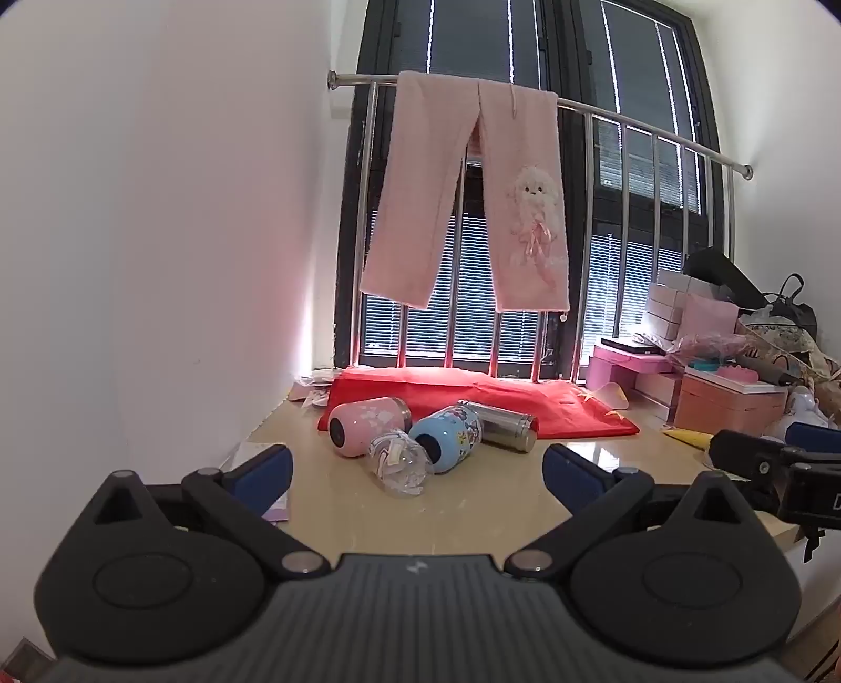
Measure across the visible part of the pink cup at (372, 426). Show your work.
Real size ≈ 12.8 cm
Edges: (329, 434), (411, 420)
Apparent size = sqrt((411 - 329)^2 + (434 - 420)^2) = 83 px
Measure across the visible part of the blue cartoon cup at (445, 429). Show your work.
Real size ≈ 7.5 cm
Edges: (435, 413), (465, 457)
Apparent size = sqrt((465 - 435)^2 + (457 - 413)^2) = 53 px
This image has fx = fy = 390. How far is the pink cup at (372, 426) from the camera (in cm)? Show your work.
Distance from the camera = focal length * real size / apparent size = 390 * 12.8 / 83 = 60.1 cm
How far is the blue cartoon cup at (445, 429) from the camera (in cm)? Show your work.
Distance from the camera = focal length * real size / apparent size = 390 * 7.5 / 53 = 55.2 cm
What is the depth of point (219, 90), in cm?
36.1
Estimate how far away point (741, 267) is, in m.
1.06
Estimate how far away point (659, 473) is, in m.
0.54
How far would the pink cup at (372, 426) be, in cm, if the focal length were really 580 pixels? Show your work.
Distance from the camera = focal length * real size / apparent size = 580 * 12.8 / 83 = 89.4 cm
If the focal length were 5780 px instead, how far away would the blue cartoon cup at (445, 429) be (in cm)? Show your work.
Distance from the camera = focal length * real size / apparent size = 5780 * 7.5 / 53 = 817.9 cm
